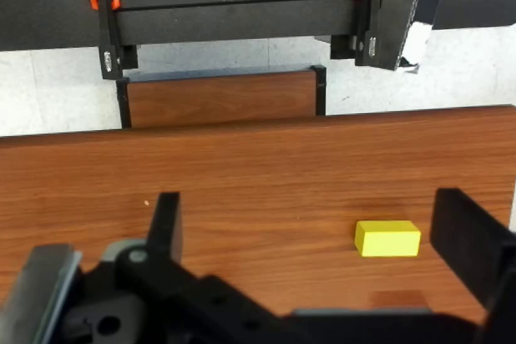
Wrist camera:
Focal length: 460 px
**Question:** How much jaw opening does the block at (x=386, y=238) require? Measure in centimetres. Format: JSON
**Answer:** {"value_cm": 3.8}

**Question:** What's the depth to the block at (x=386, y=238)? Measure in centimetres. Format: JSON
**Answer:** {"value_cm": 50.0}

